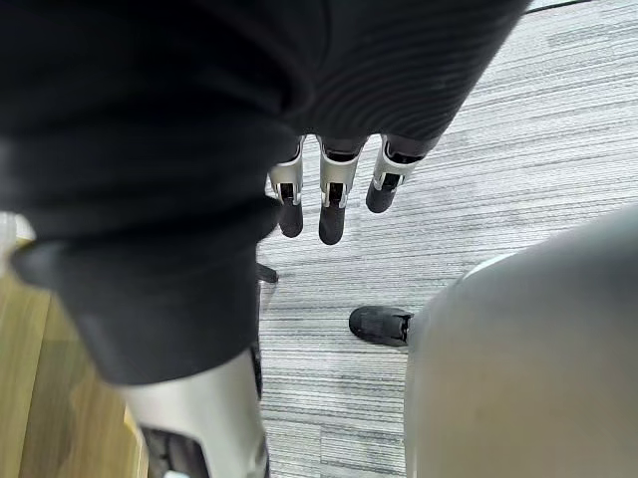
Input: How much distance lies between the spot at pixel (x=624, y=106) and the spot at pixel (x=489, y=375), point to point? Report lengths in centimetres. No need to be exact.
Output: Around 63 centimetres, point to point.
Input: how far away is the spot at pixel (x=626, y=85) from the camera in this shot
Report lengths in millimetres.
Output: Looks like 472 millimetres.
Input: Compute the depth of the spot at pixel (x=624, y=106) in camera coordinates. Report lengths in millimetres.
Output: I'd say 468 millimetres.
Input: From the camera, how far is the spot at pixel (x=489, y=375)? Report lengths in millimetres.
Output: About 111 millimetres from the camera.
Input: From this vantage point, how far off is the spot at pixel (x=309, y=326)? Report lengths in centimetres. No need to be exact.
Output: The depth is 58 centimetres.
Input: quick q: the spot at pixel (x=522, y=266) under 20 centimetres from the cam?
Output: Yes.
